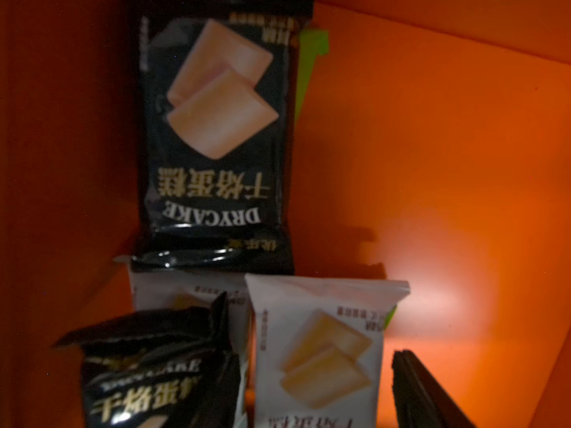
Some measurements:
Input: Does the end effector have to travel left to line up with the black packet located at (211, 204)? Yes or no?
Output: yes
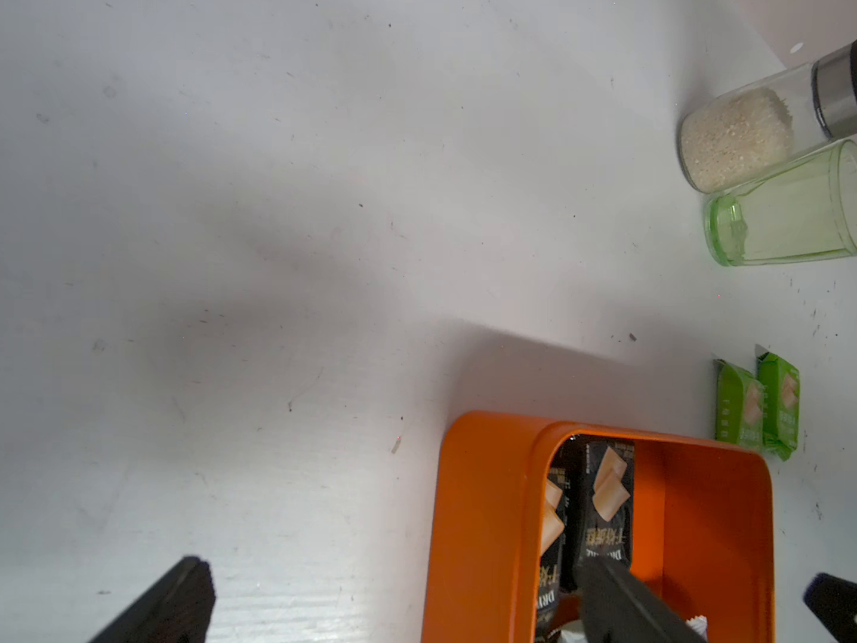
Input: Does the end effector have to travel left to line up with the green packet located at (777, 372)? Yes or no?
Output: no
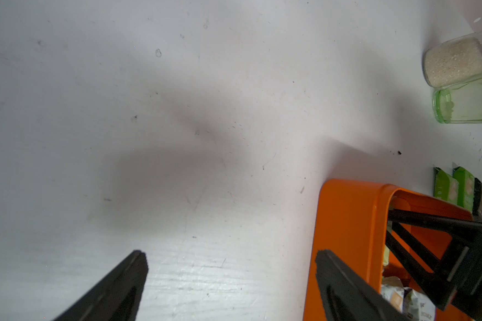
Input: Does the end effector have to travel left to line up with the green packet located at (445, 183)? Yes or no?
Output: no
